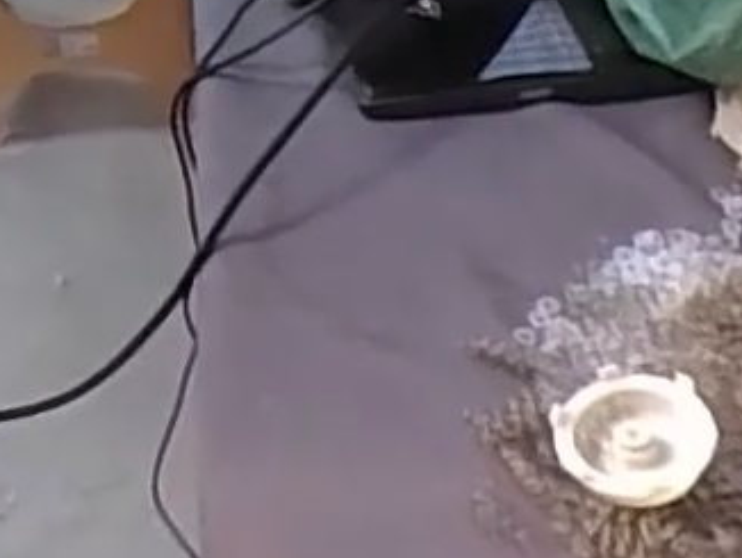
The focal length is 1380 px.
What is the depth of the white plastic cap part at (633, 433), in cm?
50.2
